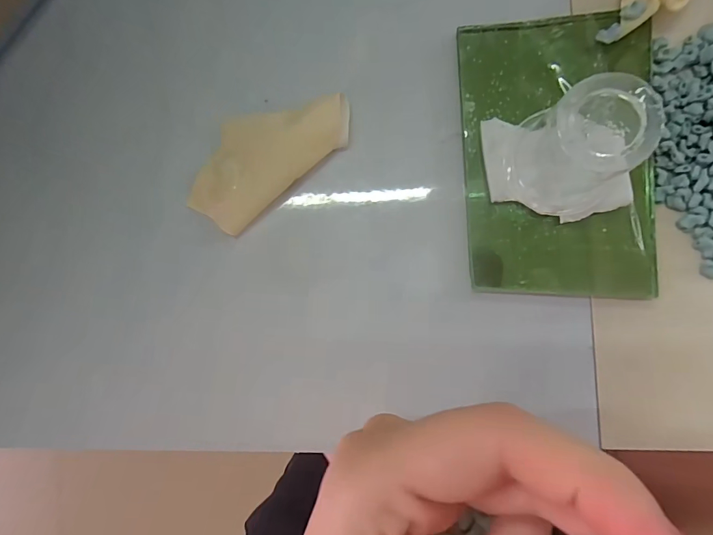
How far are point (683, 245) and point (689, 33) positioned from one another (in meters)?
0.078

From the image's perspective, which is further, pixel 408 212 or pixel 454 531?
pixel 408 212

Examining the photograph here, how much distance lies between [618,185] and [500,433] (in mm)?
104

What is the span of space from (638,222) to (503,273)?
0.165ft

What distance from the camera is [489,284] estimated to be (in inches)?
5.67

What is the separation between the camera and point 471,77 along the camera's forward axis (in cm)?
14.6

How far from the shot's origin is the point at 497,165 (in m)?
0.142

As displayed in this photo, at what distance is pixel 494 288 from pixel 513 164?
4.6cm

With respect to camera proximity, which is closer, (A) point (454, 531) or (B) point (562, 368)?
(A) point (454, 531)

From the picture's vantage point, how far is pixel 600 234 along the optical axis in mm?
138

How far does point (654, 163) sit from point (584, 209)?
32 mm

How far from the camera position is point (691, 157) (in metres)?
0.135

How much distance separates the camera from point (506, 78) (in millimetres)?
145

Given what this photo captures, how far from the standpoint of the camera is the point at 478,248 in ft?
0.476

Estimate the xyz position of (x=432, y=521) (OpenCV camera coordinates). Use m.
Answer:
(0.018, 0.061, 0.092)

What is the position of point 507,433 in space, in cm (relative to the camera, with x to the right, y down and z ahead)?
(3.3, 3.6, 8.3)

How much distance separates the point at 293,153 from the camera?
14.9 cm

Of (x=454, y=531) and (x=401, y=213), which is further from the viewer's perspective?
(x=401, y=213)

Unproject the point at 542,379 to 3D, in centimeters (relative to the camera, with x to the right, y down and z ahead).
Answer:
(7.0, 4.2, 14.3)

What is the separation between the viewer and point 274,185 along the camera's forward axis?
151 millimetres

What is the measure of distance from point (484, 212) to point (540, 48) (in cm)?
6.5
